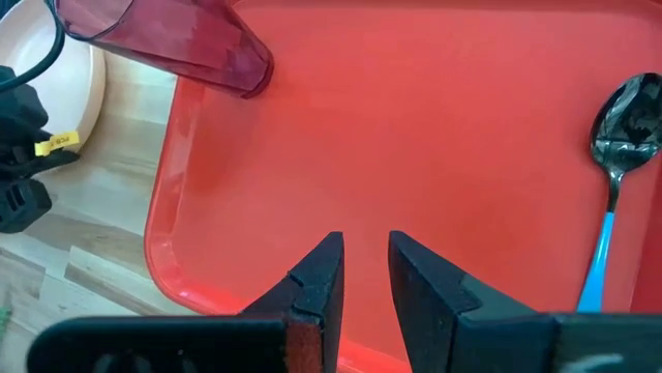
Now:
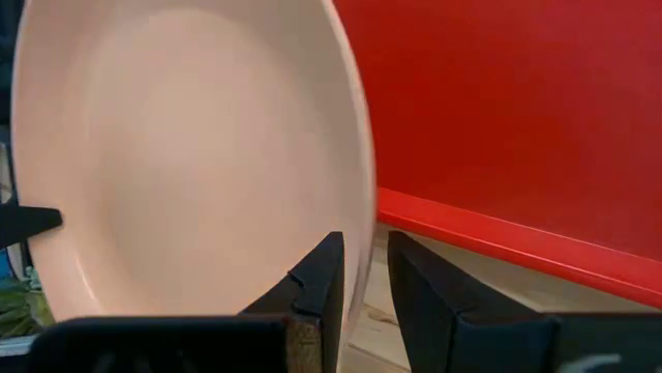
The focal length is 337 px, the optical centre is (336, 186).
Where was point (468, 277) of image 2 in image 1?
on the gripper
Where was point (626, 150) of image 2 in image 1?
hidden
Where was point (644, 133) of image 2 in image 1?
hidden
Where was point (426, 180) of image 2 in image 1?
hidden
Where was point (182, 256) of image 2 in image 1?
out of view
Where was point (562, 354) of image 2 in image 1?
on the gripper
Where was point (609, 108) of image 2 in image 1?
hidden
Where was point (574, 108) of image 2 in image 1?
hidden
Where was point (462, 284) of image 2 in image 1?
on the gripper
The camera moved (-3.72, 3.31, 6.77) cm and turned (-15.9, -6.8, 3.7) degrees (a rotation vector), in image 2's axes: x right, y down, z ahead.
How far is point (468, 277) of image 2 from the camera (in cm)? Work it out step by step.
Same point in image 1: it moves with the camera, so can't triangulate
Depth ~ 7.4 cm
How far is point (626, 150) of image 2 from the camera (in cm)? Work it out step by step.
Same point in image 1: hidden, so can't triangulate
Depth ~ 20.0 cm
